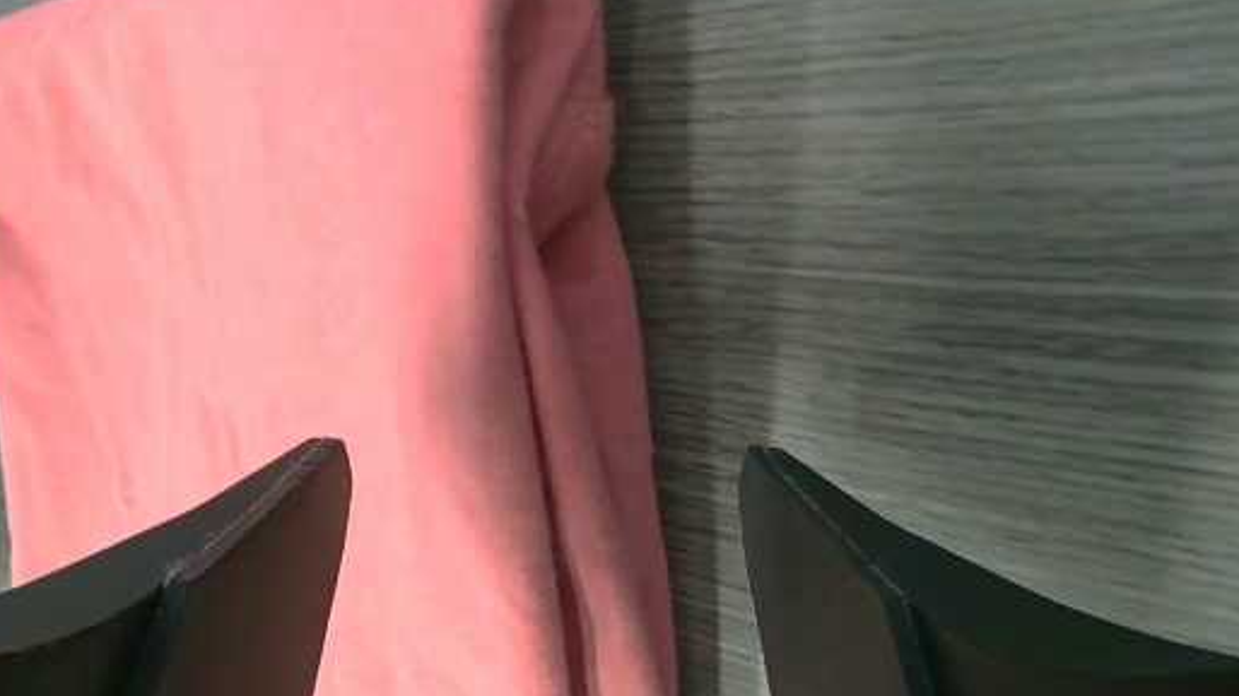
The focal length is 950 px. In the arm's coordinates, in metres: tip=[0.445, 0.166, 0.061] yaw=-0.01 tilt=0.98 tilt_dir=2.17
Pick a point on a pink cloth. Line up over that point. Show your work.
Pink cloth: pixel (280, 177)
Going straight down, the gripper lands at: (584, 456)
Error right in the picture ~ -0.064 m
Error up in the picture ~ 0.047 m
Picture right, in the arm's axes = (cos(yaw), sin(yaw)) = (cos(-0.01), sin(-0.01)) = (1.000, -0.010)
Picture up, in the arm's axes = (-sin(yaw), cos(yaw)) = (0.010, 1.000)
Move = error right * picture right + error up * picture up = -0.064 * (1.000, -0.010) + 0.047 * (0.010, 1.000) = (-0.064, 0.048) m
New position = tip + move = (0.445, 0.166) + (-0.064, 0.048) = (0.381, 0.214) m
Distance to move = sqrt((-0.064)**2 + 0.048**2) = 0.080 m
Lined up before the move (within 0.02 m)? 0.080 >= 0.02, so no
